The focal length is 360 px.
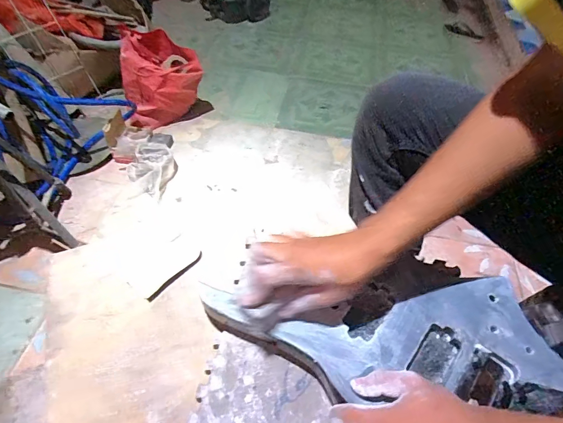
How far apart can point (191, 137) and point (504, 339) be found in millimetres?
1153

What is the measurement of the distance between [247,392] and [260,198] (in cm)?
79.3

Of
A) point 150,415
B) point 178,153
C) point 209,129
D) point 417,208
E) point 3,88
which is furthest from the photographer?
point 209,129

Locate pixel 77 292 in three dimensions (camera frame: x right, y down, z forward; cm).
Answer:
(-27.3, 10.9, 48.0)

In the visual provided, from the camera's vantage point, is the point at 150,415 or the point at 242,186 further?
the point at 242,186

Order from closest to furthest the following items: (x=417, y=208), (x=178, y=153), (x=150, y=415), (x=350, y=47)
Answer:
(x=417, y=208) → (x=150, y=415) → (x=178, y=153) → (x=350, y=47)

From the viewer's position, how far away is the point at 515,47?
5.813ft

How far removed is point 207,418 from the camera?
1.259ft

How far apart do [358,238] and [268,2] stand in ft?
6.625

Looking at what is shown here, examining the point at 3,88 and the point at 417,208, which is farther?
the point at 3,88

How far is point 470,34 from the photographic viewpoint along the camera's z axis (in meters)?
1.843

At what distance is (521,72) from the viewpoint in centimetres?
33.4

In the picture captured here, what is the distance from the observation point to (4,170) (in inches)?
29.49

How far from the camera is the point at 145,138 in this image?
1.201 meters

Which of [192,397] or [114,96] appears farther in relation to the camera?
[114,96]

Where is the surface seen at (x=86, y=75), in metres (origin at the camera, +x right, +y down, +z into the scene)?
(-0.694, -0.484, 1.277)

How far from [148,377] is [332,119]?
1.198m

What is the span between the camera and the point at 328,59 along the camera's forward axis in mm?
1703

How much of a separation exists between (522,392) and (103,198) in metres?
1.102

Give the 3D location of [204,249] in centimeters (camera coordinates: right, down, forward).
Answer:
(-22.5, 11.3, 105.4)

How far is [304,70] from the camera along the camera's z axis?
1.629m

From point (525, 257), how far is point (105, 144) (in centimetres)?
118.7

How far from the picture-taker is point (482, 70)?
5.980ft
